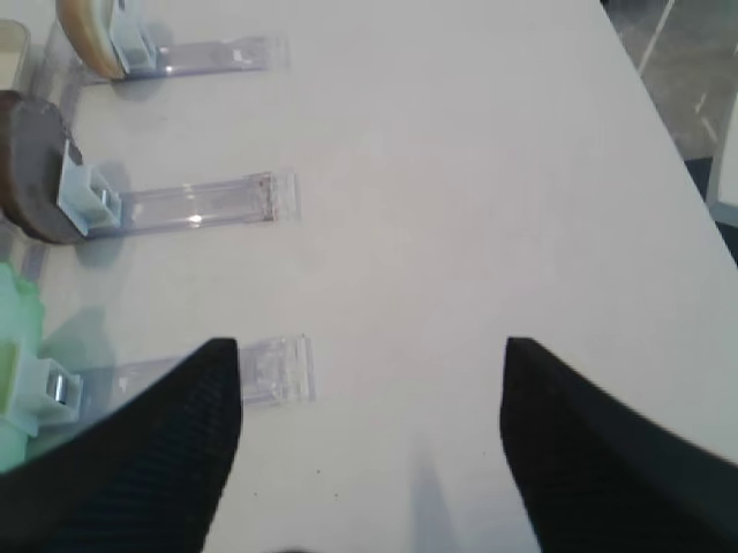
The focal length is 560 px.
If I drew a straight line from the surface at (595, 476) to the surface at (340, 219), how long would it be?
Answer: about 0.309 metres
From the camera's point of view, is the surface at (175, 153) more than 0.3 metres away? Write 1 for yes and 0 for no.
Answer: 1
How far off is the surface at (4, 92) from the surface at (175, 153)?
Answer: about 0.115 metres
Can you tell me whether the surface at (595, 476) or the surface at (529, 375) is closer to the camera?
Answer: the surface at (595, 476)
